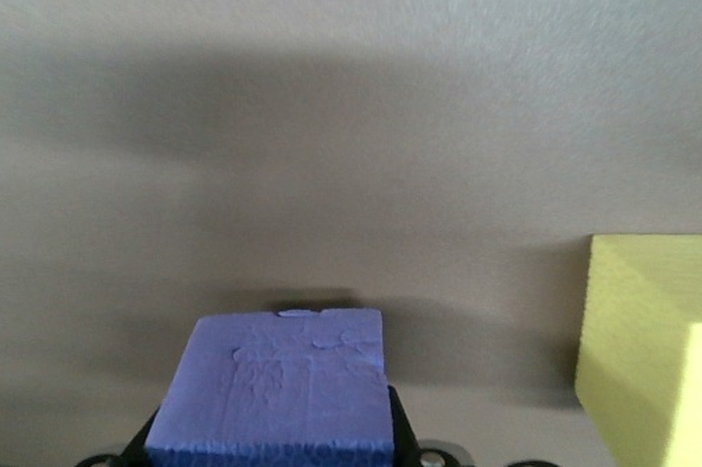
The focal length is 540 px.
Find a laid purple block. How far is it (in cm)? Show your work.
Position in the image: (270, 439)
Edges: (148, 433), (391, 424)
Apparent size = sqrt((391 - 148)^2 + (433 - 424)^2) = 243 px
True size ≈ 5.6 cm
Distance = focal length * true size / apparent size = 540 * 5.6 / 243 = 12.4 cm
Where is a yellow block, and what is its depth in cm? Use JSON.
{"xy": [669, 359], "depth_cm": 12.3}
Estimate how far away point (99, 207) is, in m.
0.188
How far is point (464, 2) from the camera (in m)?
0.156
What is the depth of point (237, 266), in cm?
18.9
